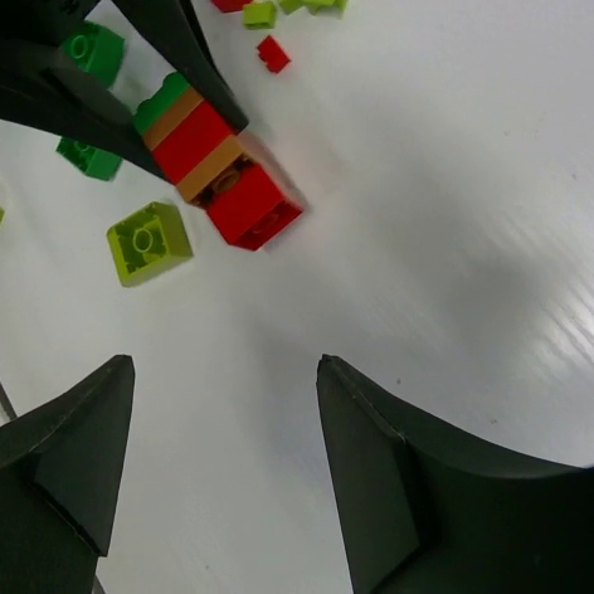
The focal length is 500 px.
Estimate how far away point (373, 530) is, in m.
0.10
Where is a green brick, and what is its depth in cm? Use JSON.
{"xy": [150, 242], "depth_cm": 26.6}
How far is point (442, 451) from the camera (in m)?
0.08
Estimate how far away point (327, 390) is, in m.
0.14
